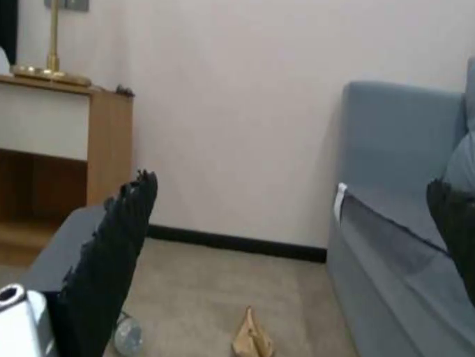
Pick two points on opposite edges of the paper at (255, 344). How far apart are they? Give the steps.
Actual size ≈ 9.5 cm
Edges: (236, 356), (269, 336)
Apparent size = √((269 - 236)² + (356 - 336)²) = 39 px
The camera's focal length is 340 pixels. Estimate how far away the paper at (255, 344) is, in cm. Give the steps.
Depth = focal length · actual size / apparent size = 340 · 9.5 / 39 = 82.8 cm
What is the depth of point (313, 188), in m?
1.429
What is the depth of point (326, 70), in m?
1.382
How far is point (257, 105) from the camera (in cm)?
139.5
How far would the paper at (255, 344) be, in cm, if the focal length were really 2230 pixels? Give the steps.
Depth = focal length · actual size / apparent size = 2230 · 9.5 / 39 = 543.2 cm
